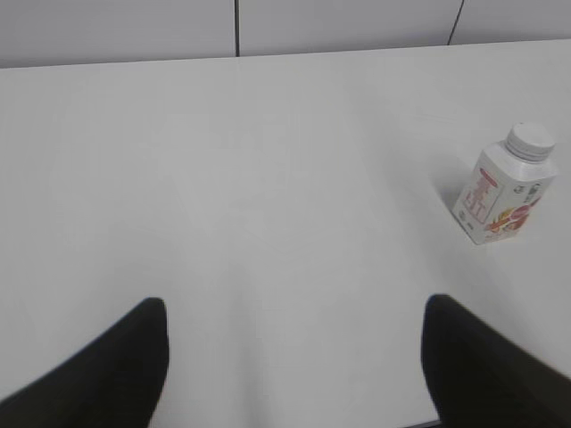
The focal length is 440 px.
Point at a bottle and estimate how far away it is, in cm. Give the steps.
Location: (514, 171)
Edge pixels: (470, 236), (543, 126)
Span in the image = sqrt((543 - 470)**2 + (236 - 126)**2) = 132 px
True span ~ 12.3 cm
Depth = focal length * true span / span in the image = 440 * 12.3 / 132 = 41.0 cm
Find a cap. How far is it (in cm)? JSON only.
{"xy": [530, 142], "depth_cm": 38.1}
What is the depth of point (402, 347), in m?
0.367
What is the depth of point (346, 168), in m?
0.520
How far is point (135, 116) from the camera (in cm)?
57.3
